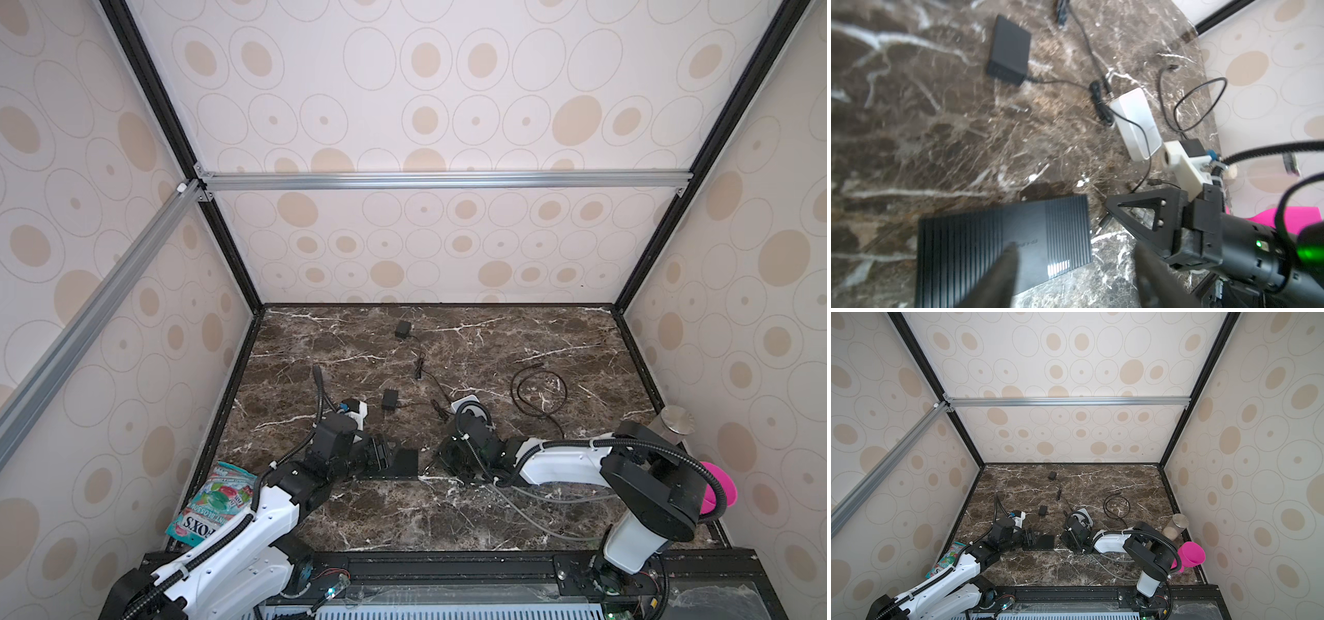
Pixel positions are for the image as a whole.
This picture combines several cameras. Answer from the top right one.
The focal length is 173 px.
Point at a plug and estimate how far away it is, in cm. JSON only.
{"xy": [1102, 227], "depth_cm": 23.1}
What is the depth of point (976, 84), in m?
0.166
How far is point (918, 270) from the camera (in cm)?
10.5
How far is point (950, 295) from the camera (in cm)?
11.2
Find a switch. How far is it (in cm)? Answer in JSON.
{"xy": [980, 239], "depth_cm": 12.7}
